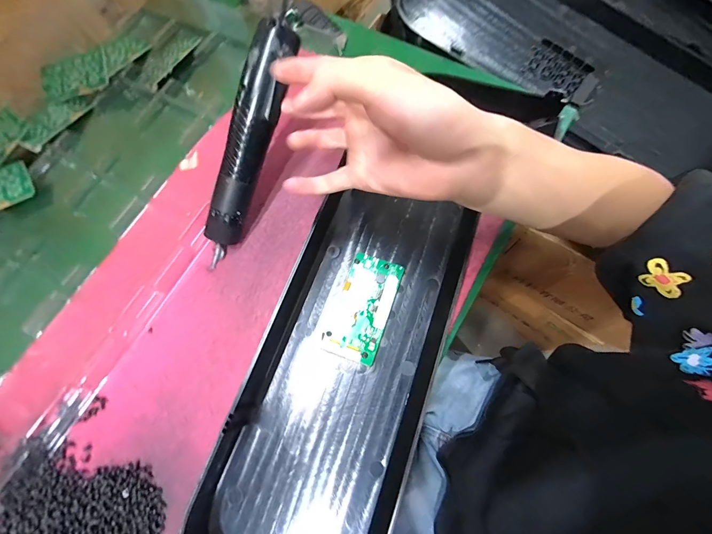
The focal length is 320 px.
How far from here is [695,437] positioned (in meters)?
0.23

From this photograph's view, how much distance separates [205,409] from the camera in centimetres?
27.8

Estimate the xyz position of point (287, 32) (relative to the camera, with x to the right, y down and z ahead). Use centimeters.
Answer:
(-5.7, -19.4, 26.3)

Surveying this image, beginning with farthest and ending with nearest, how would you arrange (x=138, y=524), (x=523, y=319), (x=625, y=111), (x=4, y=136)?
(x=523, y=319) → (x=625, y=111) → (x=4, y=136) → (x=138, y=524)

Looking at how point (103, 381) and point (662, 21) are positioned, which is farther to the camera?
point (662, 21)

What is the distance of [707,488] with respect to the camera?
21.8 centimetres

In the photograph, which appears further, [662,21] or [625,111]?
[662,21]

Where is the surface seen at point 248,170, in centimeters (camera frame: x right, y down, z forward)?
(-9.9, -8.8, 29.1)

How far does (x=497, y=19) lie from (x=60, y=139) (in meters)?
0.57

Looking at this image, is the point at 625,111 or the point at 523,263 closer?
the point at 625,111

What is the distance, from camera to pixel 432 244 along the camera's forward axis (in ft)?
1.02

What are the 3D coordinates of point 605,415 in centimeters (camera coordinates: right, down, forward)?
(21.9, 13.1, 28.0)

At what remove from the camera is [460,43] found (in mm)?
441

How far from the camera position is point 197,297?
313mm

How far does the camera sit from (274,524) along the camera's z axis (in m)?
0.25

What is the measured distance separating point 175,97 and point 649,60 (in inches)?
22.93

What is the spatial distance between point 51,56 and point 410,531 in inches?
46.00

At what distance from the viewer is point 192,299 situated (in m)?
0.31

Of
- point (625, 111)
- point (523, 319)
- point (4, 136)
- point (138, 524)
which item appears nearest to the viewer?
point (138, 524)

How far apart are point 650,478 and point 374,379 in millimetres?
222

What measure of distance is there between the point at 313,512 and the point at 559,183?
303 mm

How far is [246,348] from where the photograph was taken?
29.3 centimetres

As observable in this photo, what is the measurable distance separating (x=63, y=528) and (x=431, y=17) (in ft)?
2.20
